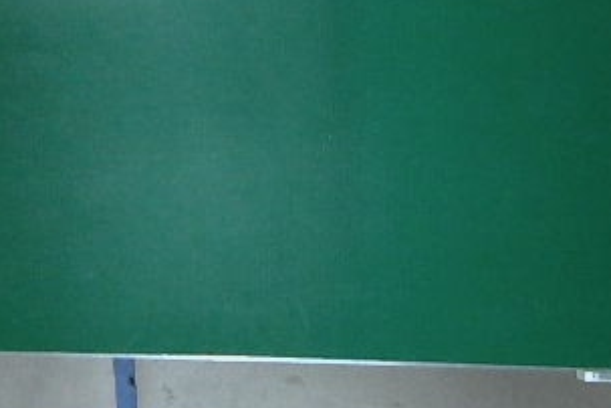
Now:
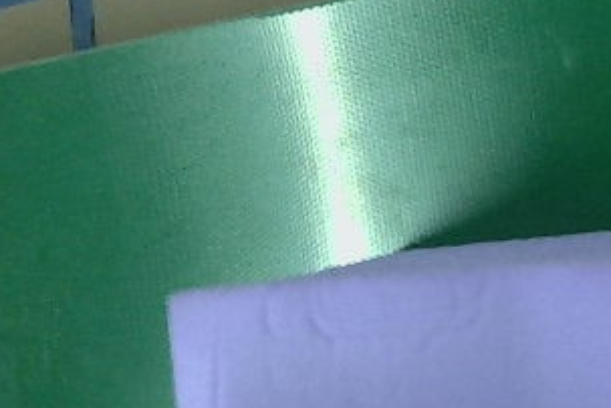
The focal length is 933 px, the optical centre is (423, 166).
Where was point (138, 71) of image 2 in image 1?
out of view
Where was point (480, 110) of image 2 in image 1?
out of view
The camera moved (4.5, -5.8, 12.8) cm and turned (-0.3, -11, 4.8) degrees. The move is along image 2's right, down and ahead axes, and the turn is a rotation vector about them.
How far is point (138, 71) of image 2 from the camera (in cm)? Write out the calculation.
Match in image 1: out of view, so can't triangulate
Depth by eye ≈ 19.6 cm
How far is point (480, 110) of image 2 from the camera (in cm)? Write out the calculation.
Match in image 1: out of view, so can't triangulate
Depth by eye ≈ 16.4 cm
